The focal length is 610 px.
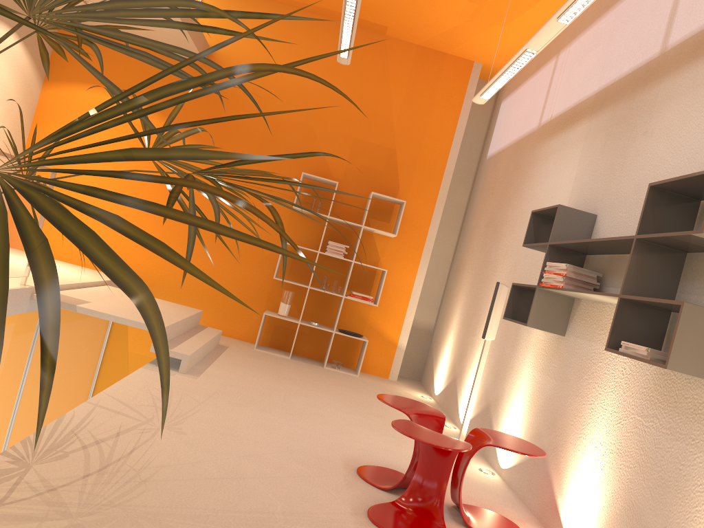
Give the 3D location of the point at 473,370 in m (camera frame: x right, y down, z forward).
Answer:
(1.09, 0.95, 5.48)

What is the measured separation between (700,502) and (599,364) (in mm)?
1076

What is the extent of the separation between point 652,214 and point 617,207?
842 millimetres

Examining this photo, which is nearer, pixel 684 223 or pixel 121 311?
pixel 684 223

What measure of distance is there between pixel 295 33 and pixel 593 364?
5.25 m

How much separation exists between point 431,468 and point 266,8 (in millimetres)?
5733

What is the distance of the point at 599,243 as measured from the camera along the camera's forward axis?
3.19 m

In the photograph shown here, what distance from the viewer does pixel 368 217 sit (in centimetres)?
708

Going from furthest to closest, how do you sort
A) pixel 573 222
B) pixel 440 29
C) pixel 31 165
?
pixel 440 29 → pixel 573 222 → pixel 31 165

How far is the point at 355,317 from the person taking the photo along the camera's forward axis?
23.2 ft

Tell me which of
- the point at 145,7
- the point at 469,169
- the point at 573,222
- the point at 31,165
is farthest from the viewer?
the point at 469,169

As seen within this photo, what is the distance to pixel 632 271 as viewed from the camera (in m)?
2.77

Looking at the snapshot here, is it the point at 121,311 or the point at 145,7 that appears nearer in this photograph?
the point at 145,7

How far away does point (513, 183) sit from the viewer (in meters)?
5.80

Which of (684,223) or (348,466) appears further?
(348,466)

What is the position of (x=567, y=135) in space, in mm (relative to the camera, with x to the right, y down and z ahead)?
(1669, -993, 4721)

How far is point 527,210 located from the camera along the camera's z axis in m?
5.18

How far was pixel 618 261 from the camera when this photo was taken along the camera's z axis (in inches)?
134

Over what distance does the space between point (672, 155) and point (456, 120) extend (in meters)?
4.16

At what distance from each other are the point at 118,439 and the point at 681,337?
2.56 m

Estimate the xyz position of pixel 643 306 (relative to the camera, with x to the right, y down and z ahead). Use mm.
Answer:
(1323, 192, 2770)

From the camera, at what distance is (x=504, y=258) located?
214 inches

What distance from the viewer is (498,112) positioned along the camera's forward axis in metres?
7.23
